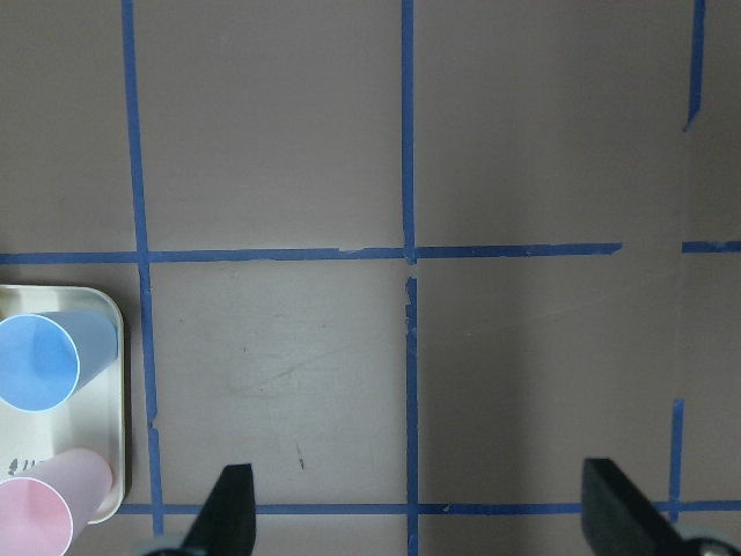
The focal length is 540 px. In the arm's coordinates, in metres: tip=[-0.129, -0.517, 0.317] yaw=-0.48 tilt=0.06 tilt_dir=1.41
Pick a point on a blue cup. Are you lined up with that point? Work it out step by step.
Blue cup: at (52, 352)
Where the gripper would land: (397, 322)
Error right in the picture ≈ -0.305 m
Error up in the picture ≈ -0.019 m
Picture right, in the arm's axes = (cos(yaw), sin(yaw)) = (cos(-0.48), sin(-0.48)) = (0.887, -0.462)
Picture up, in the arm's axes = (-sin(yaw), cos(yaw)) = (0.462, 0.887)
Move = error right × picture right + error up × picture up = -0.305 × (0.887, -0.462) + (-0.019) × (0.462, 0.887) = (-0.279, 0.124) m
Target = tip + move = (-0.129, -0.517) + (-0.279, 0.124) = (-0.408, -0.393) m
Length of the move = √((-0.279)² + 0.124²) = 0.305 m
Lined up (within 0.02 m)? 0.305 ≥ 0.02, so no
